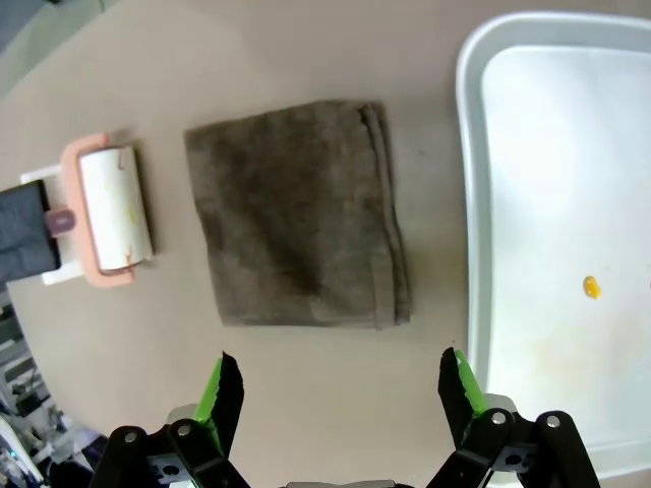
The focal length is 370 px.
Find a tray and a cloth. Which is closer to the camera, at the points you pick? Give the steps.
Tray: pixel (549, 203), depth ≈ 21.1 cm
Cloth: pixel (294, 215), depth ≈ 26.4 cm
Compare the depths: 21.1 < 26.4
Closer to the camera: tray
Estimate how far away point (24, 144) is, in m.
0.382
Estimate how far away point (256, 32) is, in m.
0.245
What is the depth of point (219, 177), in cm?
27.5
